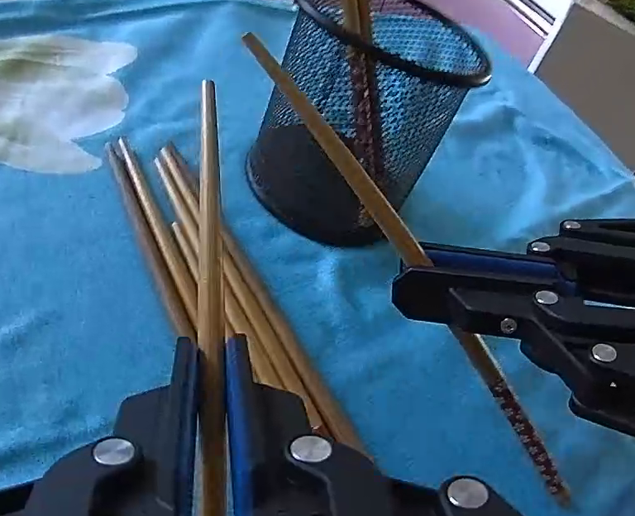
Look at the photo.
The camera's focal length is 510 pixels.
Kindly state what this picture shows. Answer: The picture shows two black grippers handling wooden chopsticks near a black mesh container on a blue cloth.
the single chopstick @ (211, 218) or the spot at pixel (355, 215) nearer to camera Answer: single chopstick @ (211, 218)
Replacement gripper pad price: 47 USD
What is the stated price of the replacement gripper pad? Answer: The stated price is 47 USD.
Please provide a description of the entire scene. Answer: Two black grippers with blue inner pads each hold a wooden chopstick above a blue cloth with a pale floral design. Several more chopsticks lie in a loose pile on the cloth. A black mesh container behind them already has some sticks standing inside it.
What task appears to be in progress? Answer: Placing chopsticks into a mesh holder.
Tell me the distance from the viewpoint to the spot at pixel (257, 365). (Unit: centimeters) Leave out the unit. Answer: 17.7
